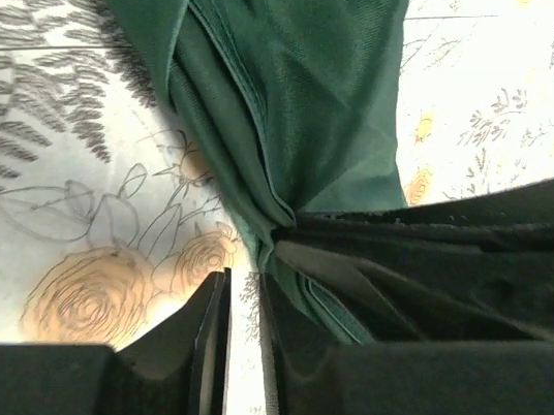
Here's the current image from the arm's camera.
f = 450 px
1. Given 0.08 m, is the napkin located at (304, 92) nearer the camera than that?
No.
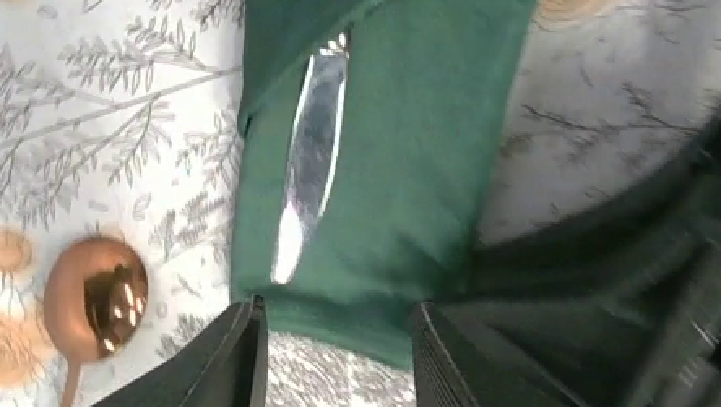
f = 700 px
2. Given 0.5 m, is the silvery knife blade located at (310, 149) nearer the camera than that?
Yes.
